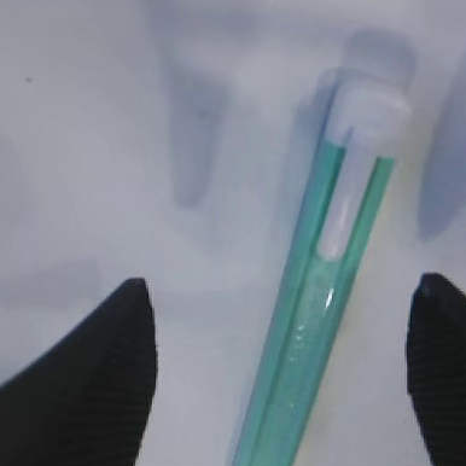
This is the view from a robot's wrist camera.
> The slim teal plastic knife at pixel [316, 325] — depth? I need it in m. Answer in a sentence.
From the lens, the slim teal plastic knife at pixel [316, 325] is about 0.136 m away.
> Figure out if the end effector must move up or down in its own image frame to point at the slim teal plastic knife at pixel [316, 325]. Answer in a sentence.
In the wrist camera frame, the gripper points at the slim teal plastic knife at pixel [316, 325] by going down.
